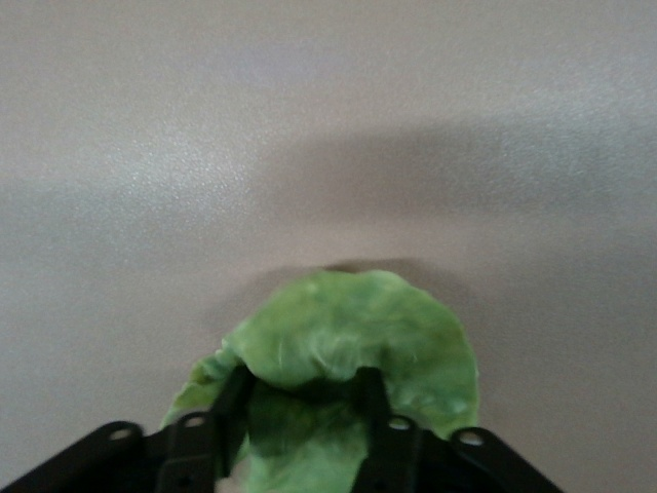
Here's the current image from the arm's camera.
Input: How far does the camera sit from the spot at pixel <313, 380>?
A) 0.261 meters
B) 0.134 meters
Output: B)
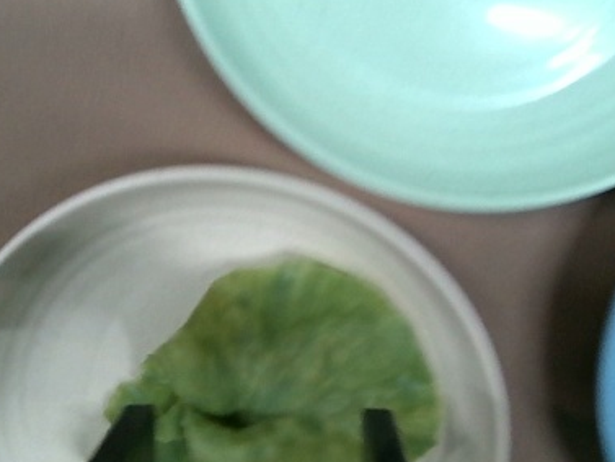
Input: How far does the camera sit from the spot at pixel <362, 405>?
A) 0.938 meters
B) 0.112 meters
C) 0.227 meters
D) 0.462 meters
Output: C)
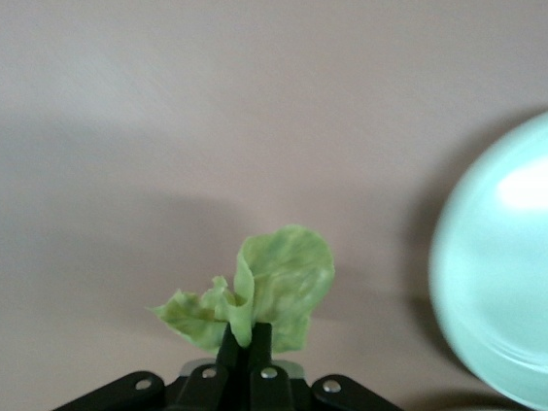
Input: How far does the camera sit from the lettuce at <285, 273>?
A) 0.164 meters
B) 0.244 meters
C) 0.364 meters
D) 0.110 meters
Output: A)
